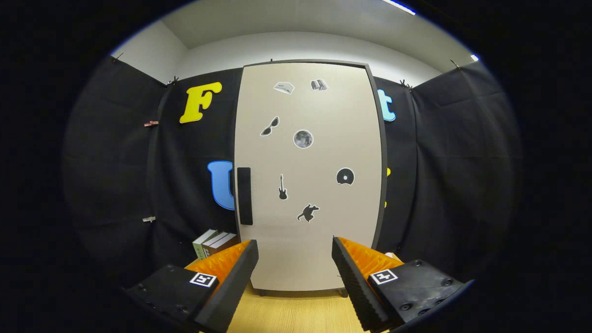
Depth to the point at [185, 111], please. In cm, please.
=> 74.1 centimeters
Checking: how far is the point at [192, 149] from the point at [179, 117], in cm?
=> 28.9 centimeters
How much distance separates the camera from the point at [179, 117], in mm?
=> 744 millimeters
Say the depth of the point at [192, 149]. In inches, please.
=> 28.9 inches
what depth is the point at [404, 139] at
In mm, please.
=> 1112 millimeters
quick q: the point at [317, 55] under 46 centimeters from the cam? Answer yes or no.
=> no
